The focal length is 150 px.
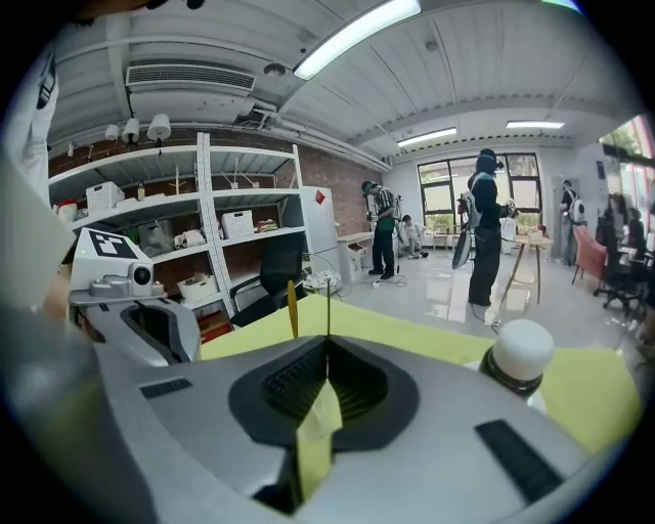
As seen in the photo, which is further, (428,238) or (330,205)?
(428,238)

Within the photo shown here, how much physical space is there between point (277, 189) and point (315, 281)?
94.7cm

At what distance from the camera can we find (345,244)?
2341 mm

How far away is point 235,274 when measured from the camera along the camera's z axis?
1589 millimetres

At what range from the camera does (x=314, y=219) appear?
176.6 centimetres

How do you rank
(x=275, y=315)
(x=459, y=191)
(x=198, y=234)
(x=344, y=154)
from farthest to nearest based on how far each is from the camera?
1. (x=459, y=191)
2. (x=344, y=154)
3. (x=198, y=234)
4. (x=275, y=315)

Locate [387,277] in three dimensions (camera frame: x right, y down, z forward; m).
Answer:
(0.953, 0.296, 2.396)

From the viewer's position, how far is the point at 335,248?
2.08m

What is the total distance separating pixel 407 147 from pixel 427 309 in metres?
3.81

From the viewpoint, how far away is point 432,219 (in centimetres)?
372.3

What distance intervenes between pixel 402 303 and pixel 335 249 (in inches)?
43.15

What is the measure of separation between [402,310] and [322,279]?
3.093 ft

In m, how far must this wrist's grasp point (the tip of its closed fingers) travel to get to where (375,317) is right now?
0.26

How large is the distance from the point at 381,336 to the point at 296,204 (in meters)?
1.64

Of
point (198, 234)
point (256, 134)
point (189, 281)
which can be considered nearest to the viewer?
point (198, 234)

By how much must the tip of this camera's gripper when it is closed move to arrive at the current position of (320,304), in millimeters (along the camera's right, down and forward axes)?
(-14, 75, 325)

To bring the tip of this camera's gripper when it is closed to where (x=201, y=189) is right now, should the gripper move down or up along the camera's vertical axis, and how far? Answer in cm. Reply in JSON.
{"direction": "up", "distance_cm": 56.1}

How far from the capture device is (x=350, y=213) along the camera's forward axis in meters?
3.23

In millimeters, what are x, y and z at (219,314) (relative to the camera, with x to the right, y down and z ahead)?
(-1123, 572, 1362)

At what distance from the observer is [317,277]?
1532 mm

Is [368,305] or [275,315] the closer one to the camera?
[275,315]

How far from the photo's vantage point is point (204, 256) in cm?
139.2

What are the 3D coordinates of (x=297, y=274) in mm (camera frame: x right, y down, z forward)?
(-225, 112, 1111)

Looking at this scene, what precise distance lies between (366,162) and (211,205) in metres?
3.52

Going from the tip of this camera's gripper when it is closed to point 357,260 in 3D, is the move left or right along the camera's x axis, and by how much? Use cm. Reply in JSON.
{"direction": "right", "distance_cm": 50.0}

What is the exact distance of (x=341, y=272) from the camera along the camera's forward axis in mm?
2475
